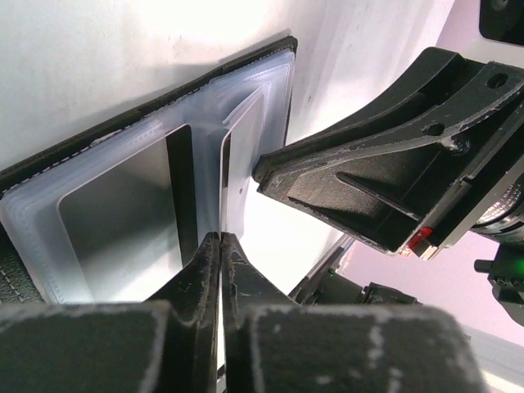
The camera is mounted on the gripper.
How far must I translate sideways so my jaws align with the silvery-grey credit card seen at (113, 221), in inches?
1.4 in to the left.
